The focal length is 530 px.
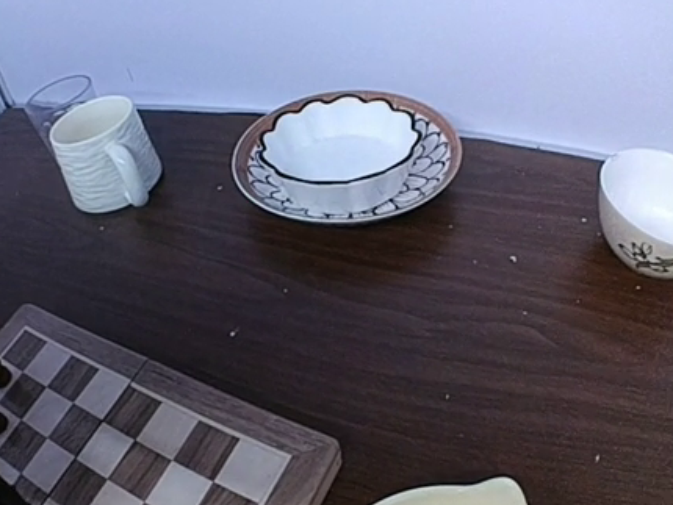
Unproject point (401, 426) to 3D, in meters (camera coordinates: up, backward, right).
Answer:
(-0.108, -0.319, 0.042)

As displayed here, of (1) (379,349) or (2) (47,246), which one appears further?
(2) (47,246)

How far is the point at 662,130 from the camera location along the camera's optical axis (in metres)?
0.475

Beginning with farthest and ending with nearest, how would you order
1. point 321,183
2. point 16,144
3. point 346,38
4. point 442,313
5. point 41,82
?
point 41,82, point 16,144, point 346,38, point 321,183, point 442,313

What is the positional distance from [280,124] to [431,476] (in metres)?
0.333

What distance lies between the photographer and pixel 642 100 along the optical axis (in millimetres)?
463

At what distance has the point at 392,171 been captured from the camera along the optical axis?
414 millimetres

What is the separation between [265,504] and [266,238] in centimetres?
24.0

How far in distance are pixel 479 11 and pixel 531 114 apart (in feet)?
0.404

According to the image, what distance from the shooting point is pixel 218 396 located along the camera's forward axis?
0.315 meters

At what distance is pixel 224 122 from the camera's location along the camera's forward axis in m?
0.598

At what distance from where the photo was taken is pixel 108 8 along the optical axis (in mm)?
588

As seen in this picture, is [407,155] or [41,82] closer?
[407,155]

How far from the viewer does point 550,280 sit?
1.283ft

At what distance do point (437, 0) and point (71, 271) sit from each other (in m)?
0.433

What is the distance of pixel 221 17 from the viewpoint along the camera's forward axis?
21.94 inches

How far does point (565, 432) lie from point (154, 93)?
2.059 feet

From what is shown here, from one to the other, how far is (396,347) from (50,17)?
2.124ft

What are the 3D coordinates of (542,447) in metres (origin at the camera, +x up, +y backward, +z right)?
(-0.119, -0.297, 0.129)

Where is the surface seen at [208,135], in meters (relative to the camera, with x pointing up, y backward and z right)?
(0.135, -0.584, -0.144)

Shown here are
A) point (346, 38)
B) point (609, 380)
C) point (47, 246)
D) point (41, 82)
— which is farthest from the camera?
point (41, 82)

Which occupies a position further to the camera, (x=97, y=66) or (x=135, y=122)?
(x=97, y=66)

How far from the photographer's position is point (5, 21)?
0.647 metres
